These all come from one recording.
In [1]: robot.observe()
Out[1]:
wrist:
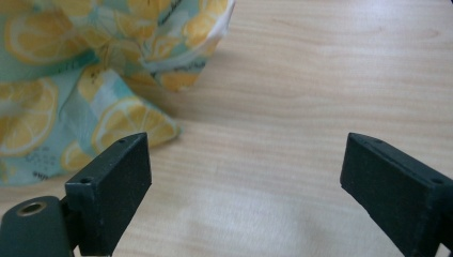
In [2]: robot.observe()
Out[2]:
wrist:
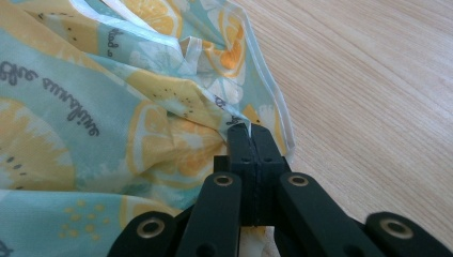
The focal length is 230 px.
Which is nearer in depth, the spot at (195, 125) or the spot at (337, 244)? spot at (337, 244)
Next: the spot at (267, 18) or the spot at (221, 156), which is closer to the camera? spot at (221, 156)
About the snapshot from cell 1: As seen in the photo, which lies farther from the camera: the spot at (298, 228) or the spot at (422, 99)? spot at (422, 99)
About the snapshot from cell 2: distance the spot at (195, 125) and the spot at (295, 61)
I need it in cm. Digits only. 7.4
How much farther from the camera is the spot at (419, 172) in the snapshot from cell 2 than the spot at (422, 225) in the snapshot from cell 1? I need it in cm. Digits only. 5.1
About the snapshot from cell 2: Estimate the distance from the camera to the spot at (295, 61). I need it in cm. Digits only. 13.6
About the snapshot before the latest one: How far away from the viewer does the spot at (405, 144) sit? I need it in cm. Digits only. 14.1
